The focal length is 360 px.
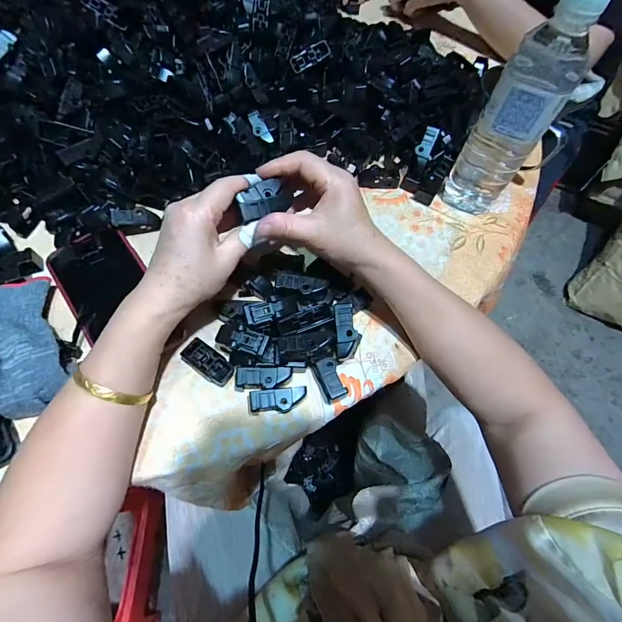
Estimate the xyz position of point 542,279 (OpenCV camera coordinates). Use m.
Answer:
(0.880, -0.120, 1.365)

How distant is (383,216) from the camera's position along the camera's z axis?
1.394 ft

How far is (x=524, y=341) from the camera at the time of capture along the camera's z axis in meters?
1.26

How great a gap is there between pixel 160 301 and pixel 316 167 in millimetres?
157

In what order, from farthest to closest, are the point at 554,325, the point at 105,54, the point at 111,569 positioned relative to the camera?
the point at 554,325 > the point at 111,569 > the point at 105,54

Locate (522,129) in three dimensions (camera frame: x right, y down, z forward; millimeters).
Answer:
(197, -169, 331)

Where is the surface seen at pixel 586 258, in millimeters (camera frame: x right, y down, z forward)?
(1110, -211, 1447)

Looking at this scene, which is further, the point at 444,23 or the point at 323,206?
the point at 444,23

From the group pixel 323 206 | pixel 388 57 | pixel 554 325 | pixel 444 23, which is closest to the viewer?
pixel 323 206

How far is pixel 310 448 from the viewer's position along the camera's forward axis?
88.7 centimetres

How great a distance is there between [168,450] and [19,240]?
281 millimetres

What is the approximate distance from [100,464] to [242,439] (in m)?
0.10

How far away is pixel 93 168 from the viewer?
38.7cm

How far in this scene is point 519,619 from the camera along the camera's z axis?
9.56 inches

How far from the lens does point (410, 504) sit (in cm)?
52.3

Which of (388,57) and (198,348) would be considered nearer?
(198,348)

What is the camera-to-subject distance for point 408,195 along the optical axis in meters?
0.44

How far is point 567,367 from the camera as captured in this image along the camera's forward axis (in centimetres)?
125.8

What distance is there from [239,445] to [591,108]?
1.09 meters

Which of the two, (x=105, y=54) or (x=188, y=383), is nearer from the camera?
(x=188, y=383)

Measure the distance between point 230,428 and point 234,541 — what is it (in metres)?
0.26

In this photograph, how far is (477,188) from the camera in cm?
43.1

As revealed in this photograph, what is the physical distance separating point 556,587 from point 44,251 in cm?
51.0
